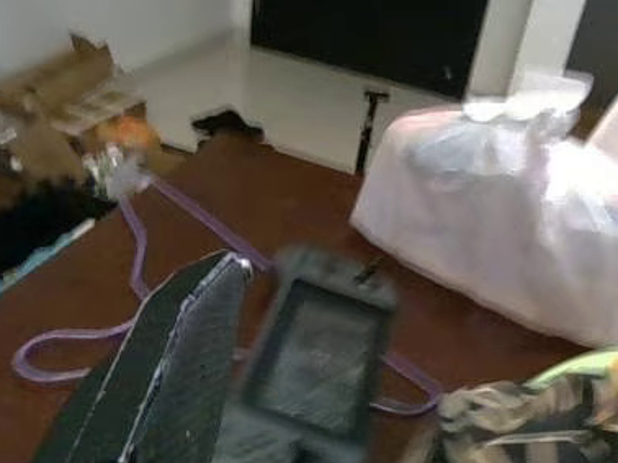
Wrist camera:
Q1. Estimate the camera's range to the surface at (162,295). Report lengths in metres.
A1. 0.092 metres

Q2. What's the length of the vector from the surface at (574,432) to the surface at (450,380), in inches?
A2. 7.0 inches

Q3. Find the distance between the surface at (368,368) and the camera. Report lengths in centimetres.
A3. 42.8 centimetres

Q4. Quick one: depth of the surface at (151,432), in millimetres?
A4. 76 millimetres

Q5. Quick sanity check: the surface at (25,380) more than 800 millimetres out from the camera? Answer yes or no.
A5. no

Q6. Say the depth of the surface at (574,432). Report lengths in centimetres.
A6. 28.1 centimetres

